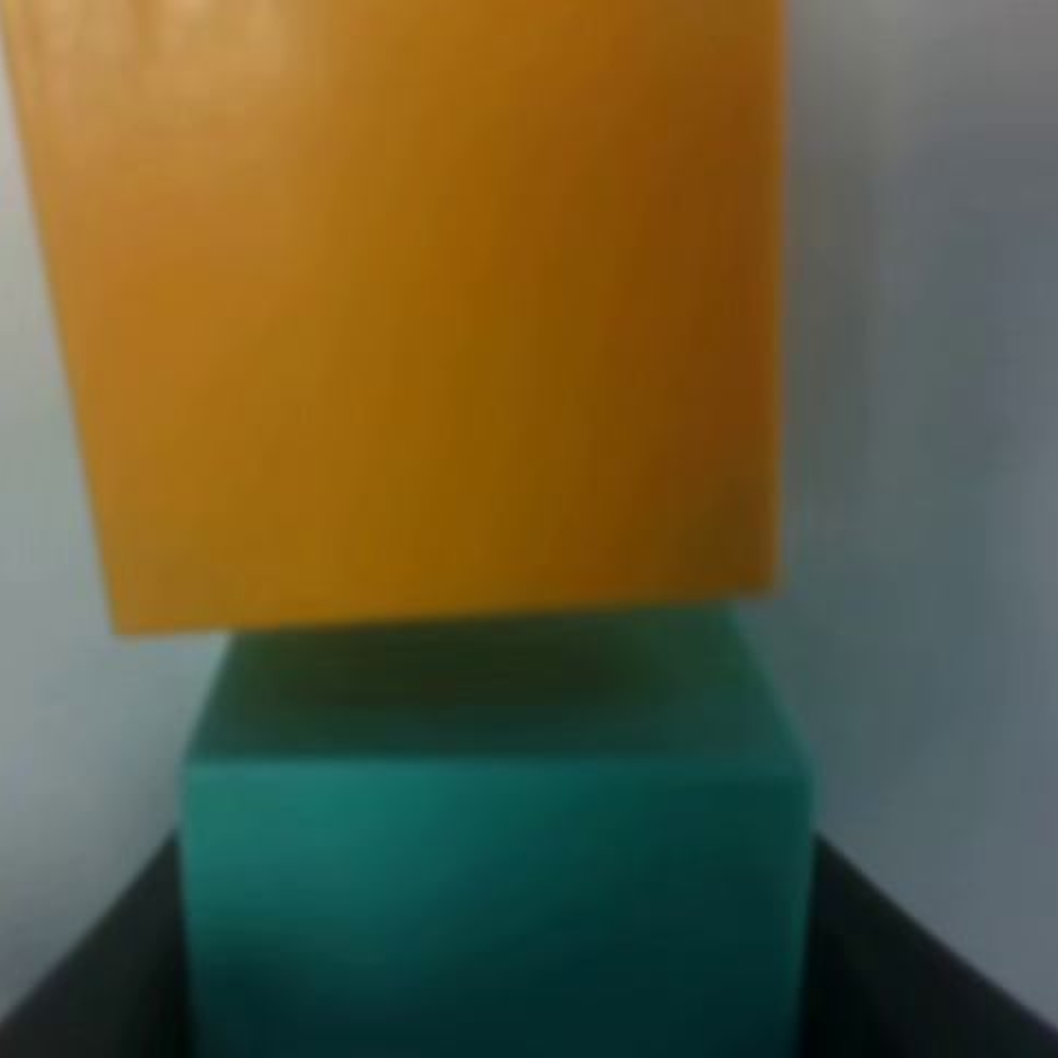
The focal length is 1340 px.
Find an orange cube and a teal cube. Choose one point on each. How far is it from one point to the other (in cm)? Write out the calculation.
Orange cube: at (413, 274), depth ≈ 7.7 cm
Teal cube: at (488, 838), depth ≈ 9.1 cm
Gap across the image ≈ 3.6 cm
Depth gap = 9.1 − 7.7 = 1.4 cm
Total distance = √(gap across the image² + depth gap²) = √(3.6² + 1.4²) = 3.9 cm
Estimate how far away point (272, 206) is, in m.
0.075
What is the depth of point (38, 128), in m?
0.074
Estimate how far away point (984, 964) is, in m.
0.097
